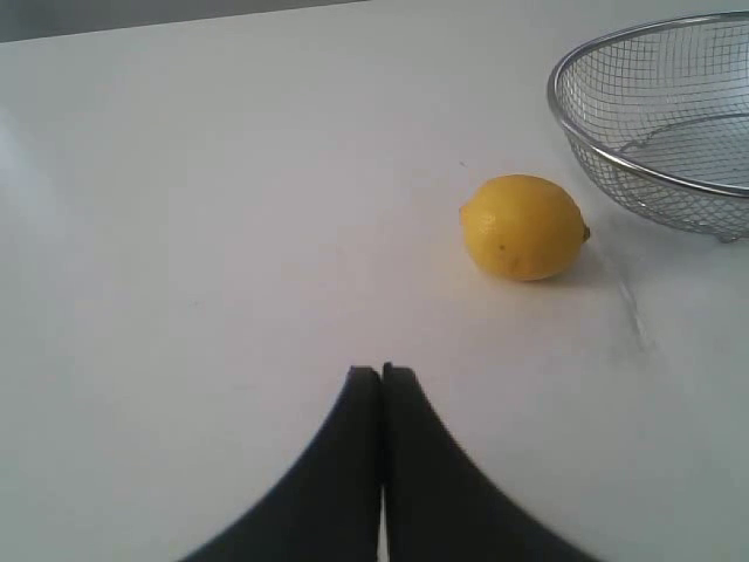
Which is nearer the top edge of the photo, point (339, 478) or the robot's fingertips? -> the robot's fingertips
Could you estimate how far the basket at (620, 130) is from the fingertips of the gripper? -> 35.5 centimeters
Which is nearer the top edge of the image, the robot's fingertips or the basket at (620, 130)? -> the basket at (620, 130)
